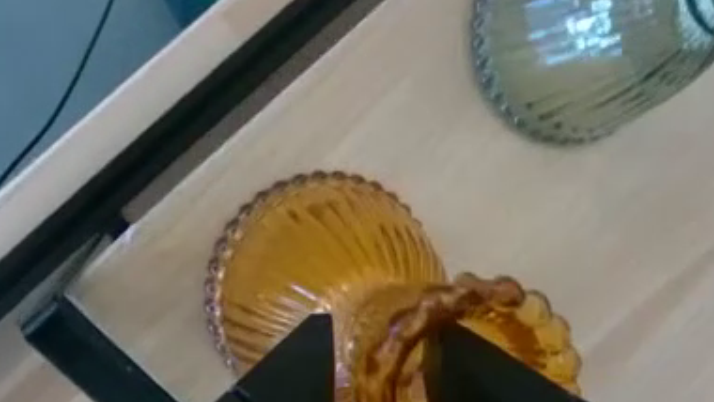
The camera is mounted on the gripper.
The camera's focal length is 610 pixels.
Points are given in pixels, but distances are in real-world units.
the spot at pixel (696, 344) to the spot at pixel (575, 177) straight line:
2.8 inches
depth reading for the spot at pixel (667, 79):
6.4 inches
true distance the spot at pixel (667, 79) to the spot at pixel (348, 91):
3.3 inches
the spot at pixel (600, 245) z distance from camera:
7.4 inches
